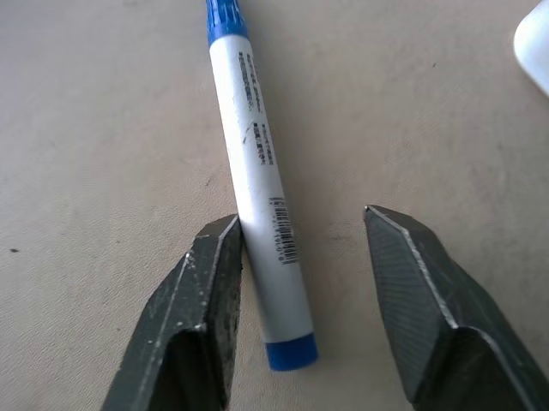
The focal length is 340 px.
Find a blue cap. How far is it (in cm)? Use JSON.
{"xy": [226, 20], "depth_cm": 12.1}
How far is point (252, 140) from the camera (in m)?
0.11
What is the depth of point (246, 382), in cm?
9.2
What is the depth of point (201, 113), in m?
0.12
